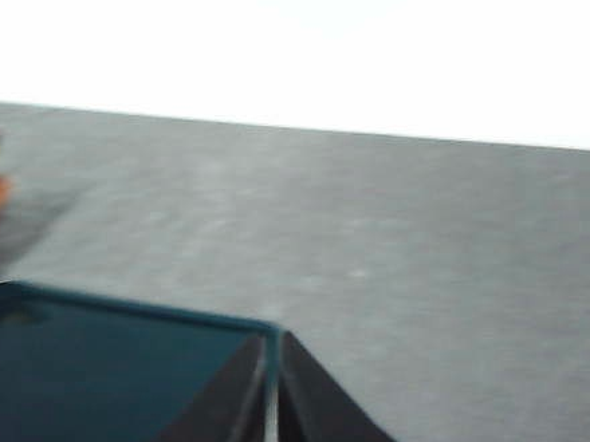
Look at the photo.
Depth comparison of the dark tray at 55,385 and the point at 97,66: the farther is the point at 97,66.
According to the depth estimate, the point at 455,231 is 585mm from the camera.
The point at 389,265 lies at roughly 542mm from the camera.
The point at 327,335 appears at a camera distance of 470mm.
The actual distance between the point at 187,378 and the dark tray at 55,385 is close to 93mm.
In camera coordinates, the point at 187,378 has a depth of 430mm.
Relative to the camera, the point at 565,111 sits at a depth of 697mm.
